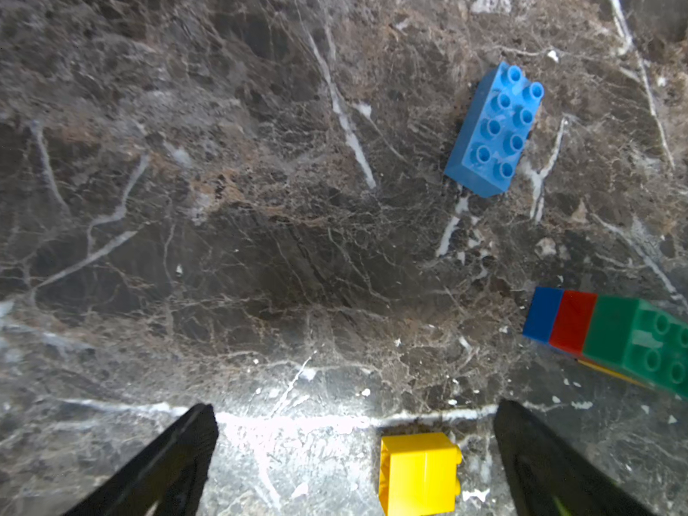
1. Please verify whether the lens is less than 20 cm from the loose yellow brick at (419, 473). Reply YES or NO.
YES
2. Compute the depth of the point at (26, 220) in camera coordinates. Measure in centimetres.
13.1
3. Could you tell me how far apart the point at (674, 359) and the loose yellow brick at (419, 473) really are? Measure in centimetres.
13.0
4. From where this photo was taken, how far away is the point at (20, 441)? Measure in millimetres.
131
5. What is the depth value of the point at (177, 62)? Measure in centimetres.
14.4
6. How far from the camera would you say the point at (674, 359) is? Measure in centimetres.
12.9
